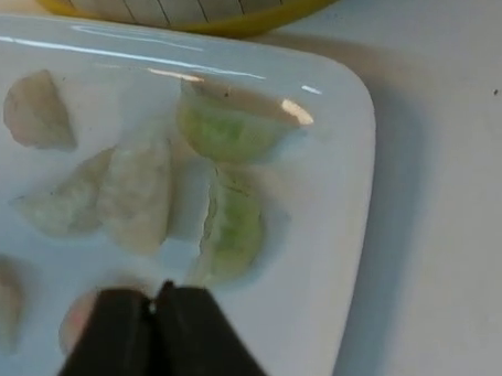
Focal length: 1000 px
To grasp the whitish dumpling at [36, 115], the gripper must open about 30 mm.
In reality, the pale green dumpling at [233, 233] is 27 mm wide.
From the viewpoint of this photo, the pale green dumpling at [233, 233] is 425 mm away.
